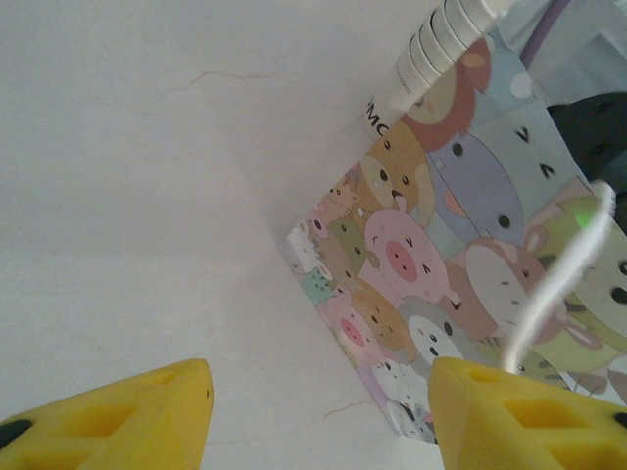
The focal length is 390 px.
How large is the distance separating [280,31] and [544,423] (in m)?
0.496

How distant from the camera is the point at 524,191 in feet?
0.503

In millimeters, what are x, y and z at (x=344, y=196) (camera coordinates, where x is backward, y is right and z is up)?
(-244, 19, 24)

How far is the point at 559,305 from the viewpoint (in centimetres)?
16.9

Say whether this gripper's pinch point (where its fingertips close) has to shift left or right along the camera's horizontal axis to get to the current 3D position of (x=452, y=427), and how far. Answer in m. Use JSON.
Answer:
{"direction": "right", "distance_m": 0.027}

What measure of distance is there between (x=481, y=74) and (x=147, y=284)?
0.275 meters

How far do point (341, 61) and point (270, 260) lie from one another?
0.293m

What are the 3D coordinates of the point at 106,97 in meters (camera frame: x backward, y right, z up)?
(-0.347, -0.189, 0.125)

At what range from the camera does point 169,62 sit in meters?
0.388

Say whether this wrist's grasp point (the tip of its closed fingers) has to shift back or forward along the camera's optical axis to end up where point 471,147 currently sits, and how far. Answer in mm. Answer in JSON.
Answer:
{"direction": "forward", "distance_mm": 67}

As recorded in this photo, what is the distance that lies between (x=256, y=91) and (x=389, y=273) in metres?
0.275

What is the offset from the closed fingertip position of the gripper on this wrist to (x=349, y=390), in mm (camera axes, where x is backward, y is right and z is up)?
(-253, 30, -106)

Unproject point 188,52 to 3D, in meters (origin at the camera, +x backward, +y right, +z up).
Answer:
(-0.402, -0.132, 0.192)

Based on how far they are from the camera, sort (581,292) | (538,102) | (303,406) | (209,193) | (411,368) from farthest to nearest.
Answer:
(209,193)
(303,406)
(411,368)
(581,292)
(538,102)

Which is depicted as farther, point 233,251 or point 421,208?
point 233,251

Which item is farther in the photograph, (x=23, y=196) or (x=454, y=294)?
(x=23, y=196)

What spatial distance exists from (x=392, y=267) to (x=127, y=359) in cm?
20.5

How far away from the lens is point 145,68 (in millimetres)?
374

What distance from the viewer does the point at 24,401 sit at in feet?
0.829

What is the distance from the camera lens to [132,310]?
0.296m

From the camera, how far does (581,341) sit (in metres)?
0.169

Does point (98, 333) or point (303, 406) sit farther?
point (303, 406)

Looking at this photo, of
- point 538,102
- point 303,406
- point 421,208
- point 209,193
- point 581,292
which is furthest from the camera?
point 209,193

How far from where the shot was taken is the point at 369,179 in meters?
0.217

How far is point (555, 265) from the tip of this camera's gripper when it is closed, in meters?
0.122

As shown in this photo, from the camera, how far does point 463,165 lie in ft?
0.552

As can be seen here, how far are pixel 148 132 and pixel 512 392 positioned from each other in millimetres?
360
